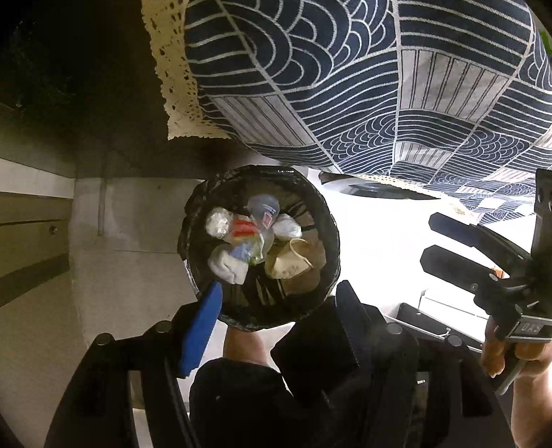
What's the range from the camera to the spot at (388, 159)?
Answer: Roughly 10.1 in
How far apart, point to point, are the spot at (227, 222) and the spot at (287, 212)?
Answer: Roughly 4.7 in
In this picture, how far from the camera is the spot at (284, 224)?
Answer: Roughly 15.0 in
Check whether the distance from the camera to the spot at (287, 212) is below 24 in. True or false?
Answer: True
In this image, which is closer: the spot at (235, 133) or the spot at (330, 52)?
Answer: The spot at (330, 52)
